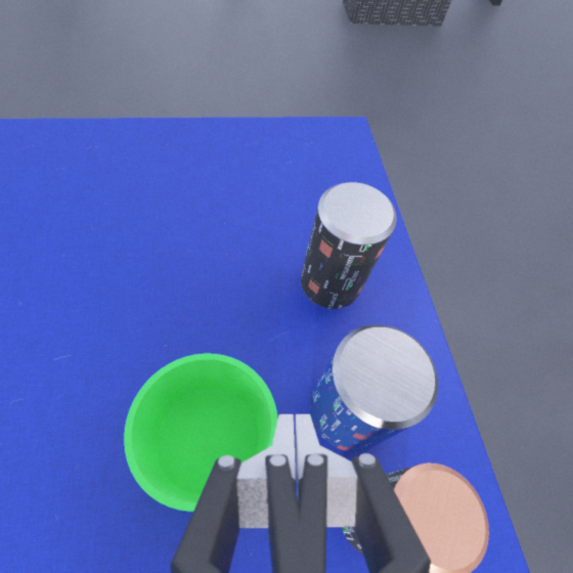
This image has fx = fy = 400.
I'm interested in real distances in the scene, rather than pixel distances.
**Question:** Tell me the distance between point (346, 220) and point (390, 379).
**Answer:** about 128 millimeters

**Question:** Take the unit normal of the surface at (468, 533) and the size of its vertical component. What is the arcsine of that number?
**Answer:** about 90 degrees

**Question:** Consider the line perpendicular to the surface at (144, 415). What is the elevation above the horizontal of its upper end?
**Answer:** about 5 degrees

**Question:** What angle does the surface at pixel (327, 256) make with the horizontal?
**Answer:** about 90 degrees

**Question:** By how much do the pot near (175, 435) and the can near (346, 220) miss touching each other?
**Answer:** about 111 millimeters

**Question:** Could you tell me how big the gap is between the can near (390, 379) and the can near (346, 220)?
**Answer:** about 64 millimeters

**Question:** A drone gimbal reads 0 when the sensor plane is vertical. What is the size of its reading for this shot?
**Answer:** about 59 degrees

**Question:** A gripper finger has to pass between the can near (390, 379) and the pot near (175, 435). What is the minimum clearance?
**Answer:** about 37 millimeters

